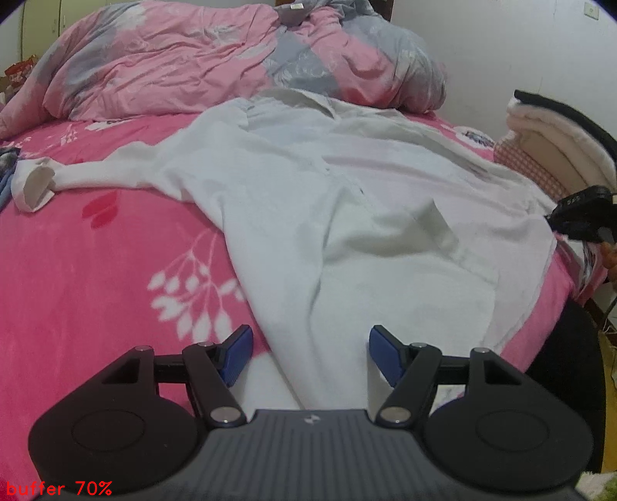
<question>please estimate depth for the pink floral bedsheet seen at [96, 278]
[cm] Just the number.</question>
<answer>18</answer>
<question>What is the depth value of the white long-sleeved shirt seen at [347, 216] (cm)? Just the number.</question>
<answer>26</answer>
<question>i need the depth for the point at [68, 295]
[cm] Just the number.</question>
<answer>16</answer>
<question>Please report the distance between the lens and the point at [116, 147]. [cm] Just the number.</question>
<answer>37</answer>
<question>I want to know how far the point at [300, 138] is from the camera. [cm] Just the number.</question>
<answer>42</answer>
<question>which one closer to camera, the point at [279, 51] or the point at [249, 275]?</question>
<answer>point at [249, 275]</answer>
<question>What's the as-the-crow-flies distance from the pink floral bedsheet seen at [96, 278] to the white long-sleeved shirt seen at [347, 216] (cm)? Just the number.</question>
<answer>22</answer>
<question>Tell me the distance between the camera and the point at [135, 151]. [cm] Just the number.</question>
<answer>32</answer>
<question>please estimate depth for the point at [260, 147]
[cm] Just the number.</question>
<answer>36</answer>
